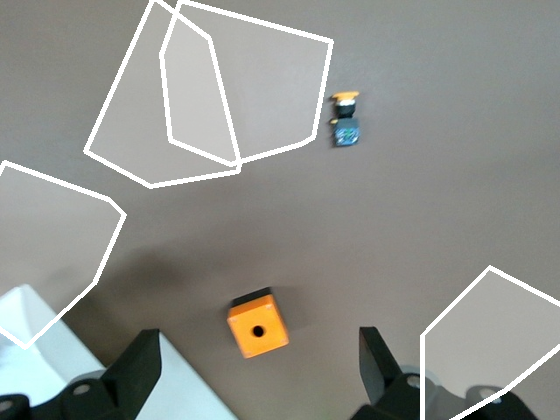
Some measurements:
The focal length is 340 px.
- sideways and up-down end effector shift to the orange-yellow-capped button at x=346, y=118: 11.0 cm to the right and 15.8 cm up
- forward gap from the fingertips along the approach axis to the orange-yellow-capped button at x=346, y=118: 36.2 cm
